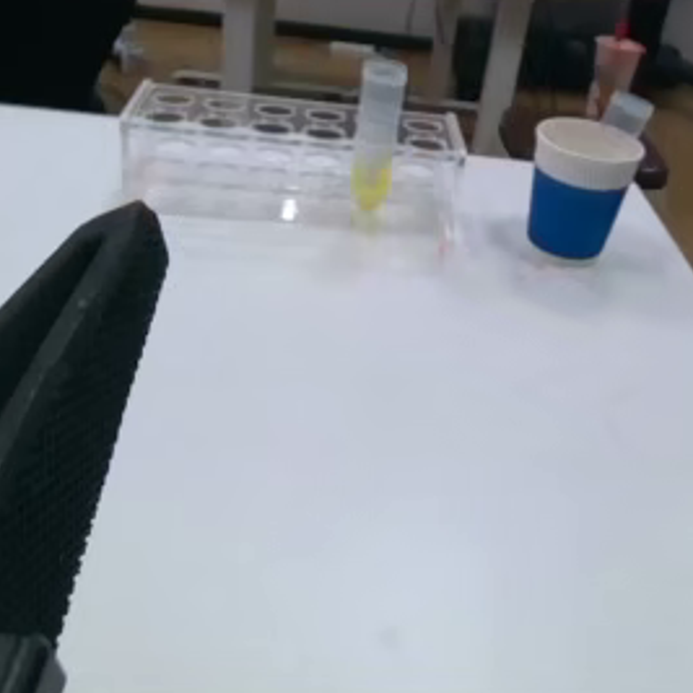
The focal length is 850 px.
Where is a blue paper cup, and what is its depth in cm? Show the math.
Pixel: (593, 157)
Edges: (577, 261), (592, 124)
Apparent span = sqrt((592 - 577)^2 + (261 - 124)^2) = 138 px
Physical span ≈ 10.0 cm
Depth = focal length * physical span / apparent span = 850 * 10.0 / 138 = 61.6 cm
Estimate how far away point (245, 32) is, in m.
1.810
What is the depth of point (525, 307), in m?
0.565
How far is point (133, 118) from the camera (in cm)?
56.2
